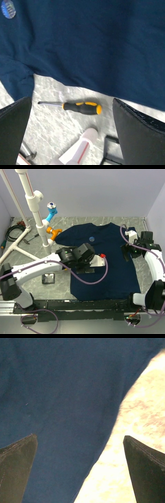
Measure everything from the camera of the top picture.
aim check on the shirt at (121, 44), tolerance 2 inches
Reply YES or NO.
NO

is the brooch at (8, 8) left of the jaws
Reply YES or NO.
YES

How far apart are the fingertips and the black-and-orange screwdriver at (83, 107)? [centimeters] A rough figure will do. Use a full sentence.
From the end effector fingertips to the black-and-orange screwdriver at (83, 107) it is 19 centimeters.

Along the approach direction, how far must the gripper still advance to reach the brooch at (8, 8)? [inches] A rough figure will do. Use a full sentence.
Ignoring sideways offset, the brooch at (8, 8) is ahead of the fingertips along the tool axis by 11 inches.

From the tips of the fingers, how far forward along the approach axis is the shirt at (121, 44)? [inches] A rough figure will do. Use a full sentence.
Depth-wise, along the approach, the shirt at (121, 44) lies in front of the fingers by 6 inches.

